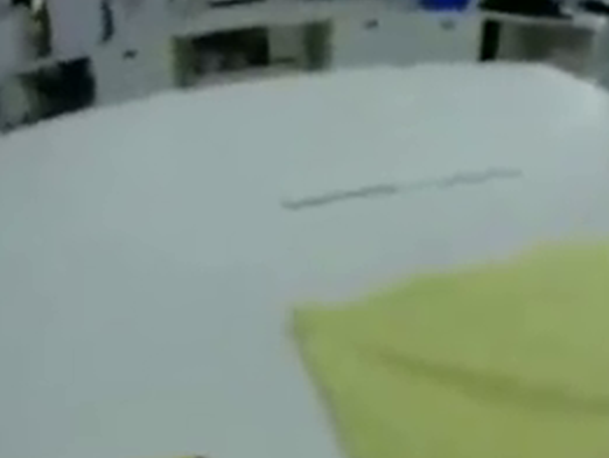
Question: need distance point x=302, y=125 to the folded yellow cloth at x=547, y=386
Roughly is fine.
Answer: 593 millimetres

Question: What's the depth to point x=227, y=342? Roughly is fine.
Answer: 366 millimetres

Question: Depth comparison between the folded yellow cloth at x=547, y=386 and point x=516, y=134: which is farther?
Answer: Point x=516, y=134

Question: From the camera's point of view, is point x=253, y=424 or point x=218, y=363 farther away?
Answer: Point x=218, y=363

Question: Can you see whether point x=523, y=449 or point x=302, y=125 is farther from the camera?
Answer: Point x=302, y=125

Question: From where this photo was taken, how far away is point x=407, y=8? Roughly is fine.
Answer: 2449 millimetres

